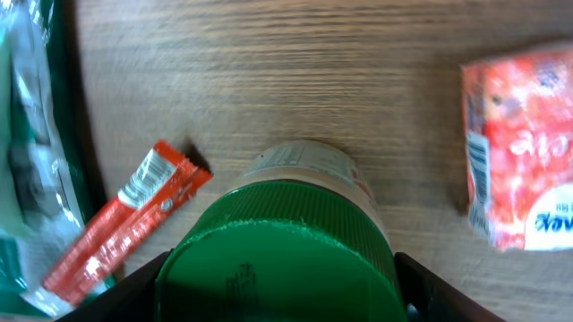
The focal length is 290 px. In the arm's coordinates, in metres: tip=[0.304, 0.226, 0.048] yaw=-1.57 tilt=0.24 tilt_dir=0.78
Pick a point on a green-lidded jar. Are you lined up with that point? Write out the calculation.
Green-lidded jar: pixel (281, 258)
Where the gripper would land: (283, 267)
Offset right in the image ~ 0.003 m
Offset up in the image ~ 0.019 m
Image right, in the arm's axes = (cos(yaw), sin(yaw)) = (cos(-1.57), sin(-1.57)) = (0.001, -1.000)
Image up, in the arm's axes = (-sin(yaw), cos(yaw)) = (1.000, 0.001)
Move = offset right * image right + offset up * image up = 0.003 * (0.001, -1.000) + 0.019 * (1.000, 0.001) = (0.019, -0.003) m
Goal = tip + move = (0.304, 0.226) + (0.019, -0.003) = (0.323, 0.223) m
Length of the move = sqrt(0.019**2 + (-0.003)**2) = 0.019 m
Lined up (within 0.02 m)? 0.019 < 0.02, so yes
